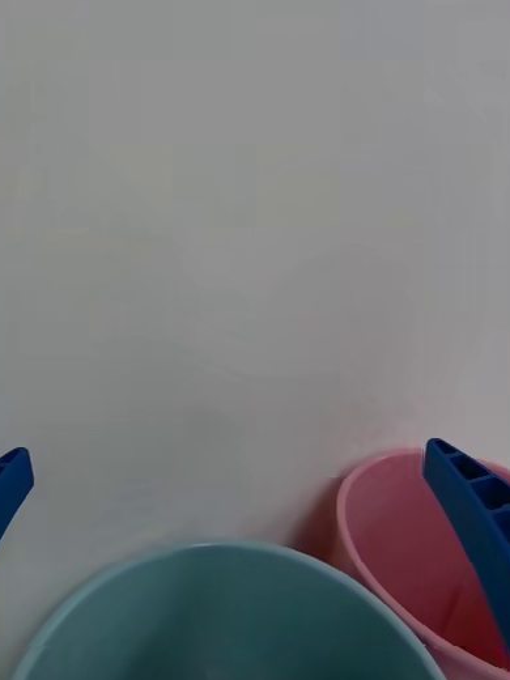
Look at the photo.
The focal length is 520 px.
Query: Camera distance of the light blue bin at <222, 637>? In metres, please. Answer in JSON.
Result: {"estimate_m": 0.25}
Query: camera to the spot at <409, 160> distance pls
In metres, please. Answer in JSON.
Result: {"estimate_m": 0.25}
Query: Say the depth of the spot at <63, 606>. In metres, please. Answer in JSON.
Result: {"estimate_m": 0.21}
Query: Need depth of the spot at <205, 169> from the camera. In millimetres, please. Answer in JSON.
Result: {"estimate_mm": 188}
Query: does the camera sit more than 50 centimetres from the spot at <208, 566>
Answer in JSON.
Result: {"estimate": false}
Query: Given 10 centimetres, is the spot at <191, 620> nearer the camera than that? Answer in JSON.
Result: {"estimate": false}
